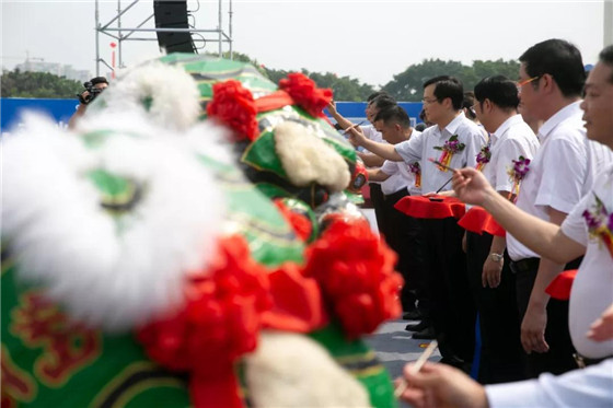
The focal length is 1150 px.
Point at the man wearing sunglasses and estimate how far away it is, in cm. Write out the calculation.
Location: (550, 194)
Edges: (536, 374), (559, 39)
Apparent size = √((559 − 536)² + (374 − 39)²) = 336 px
True size ≈ 119.4 cm
Distance from the camera = focal length × true size / apparent size = 1150 × 119.4 / 336 = 408.7 cm
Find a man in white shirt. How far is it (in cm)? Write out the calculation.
Location: (488, 246)
Edges: (495, 382), (499, 76)
Apparent size = √((499 − 495)² + (382 − 76)²) = 306 px
True size ≈ 129.9 cm
Distance from the camera = focal length × true size / apparent size = 1150 × 129.9 / 306 = 488.2 cm
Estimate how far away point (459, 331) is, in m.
5.640
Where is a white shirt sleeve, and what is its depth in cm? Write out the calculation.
Location: (562, 175)
Edges: (556, 209), (567, 140)
Apparent size = √((567 − 556)² + (209 − 140)²) = 70 px
True size ≈ 24.2 cm
Distance from the camera = focal length × true size / apparent size = 1150 × 24.2 / 70 = 397.6 cm
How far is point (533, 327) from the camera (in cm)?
400.1
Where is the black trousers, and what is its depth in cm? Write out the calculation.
Location: (495, 316)
Edges: (481, 235), (507, 382)
Apparent size = √((507 − 481)² + (382 − 235)²) = 149 px
True size ≈ 62.9 cm
Distance from the camera = focal length × true size / apparent size = 1150 × 62.9 / 149 = 485.5 cm
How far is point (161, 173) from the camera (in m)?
2.671
